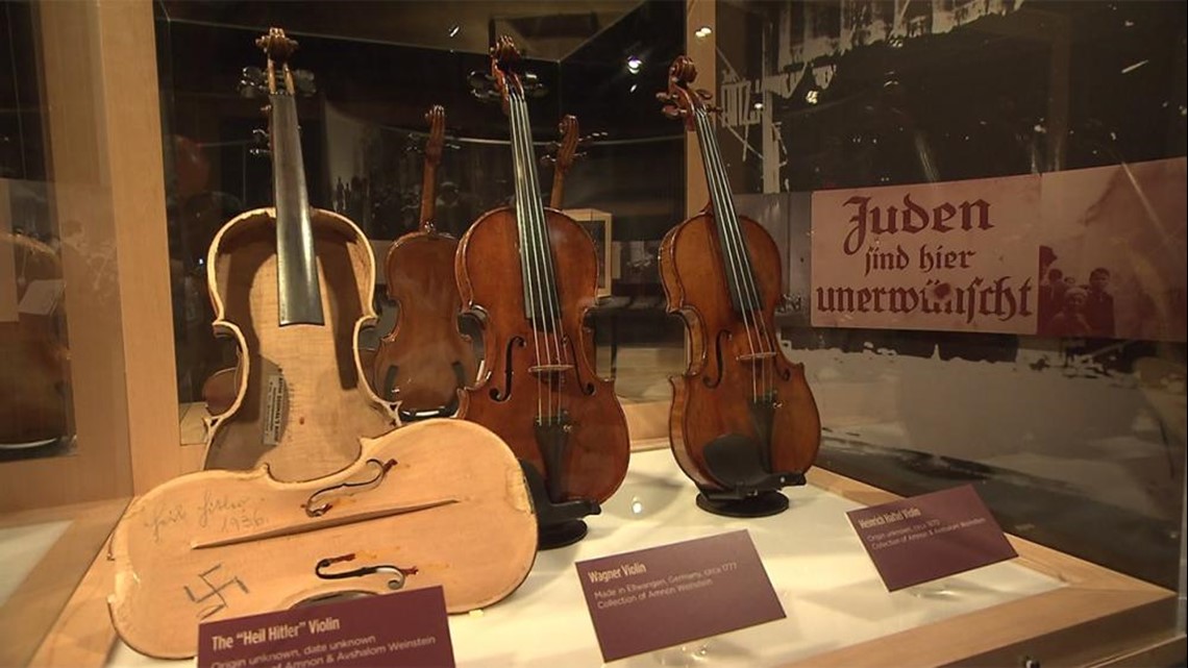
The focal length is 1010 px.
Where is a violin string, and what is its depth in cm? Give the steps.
Pixel: (524, 236)
Edge pixels: (512, 91), (541, 419)
Size in the image = sqrt((541 - 512)**2 + (419 - 91)**2) = 329 px
Real size ~ 40.2 cm
Depth = focal length * real size / size in the image = 1010 * 40.2 / 329 = 123.4 cm
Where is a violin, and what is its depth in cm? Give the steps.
Pixel: (537, 326)
Edge pixels: (498, 41), (569, 497)
Size in the image = sqrt((569 - 498)**2 + (497 - 41)**2) = 461 px
Real size ~ 55.9 cm
Depth = focal length * real size / size in the image = 1010 * 55.9 / 461 = 122.5 cm
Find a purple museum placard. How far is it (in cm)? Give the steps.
Pixel: (337, 635)
Edge pixels: (198, 644), (448, 625)
Size in the image = sqrt((448 - 198)**2 + (644 - 625)**2) = 251 px
Real size ~ 21.2 cm
Depth = focal length * real size / size in the image = 1010 * 21.2 / 251 = 85.3 cm
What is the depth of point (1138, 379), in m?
1.114
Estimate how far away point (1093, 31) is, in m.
1.156
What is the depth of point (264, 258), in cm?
122.1
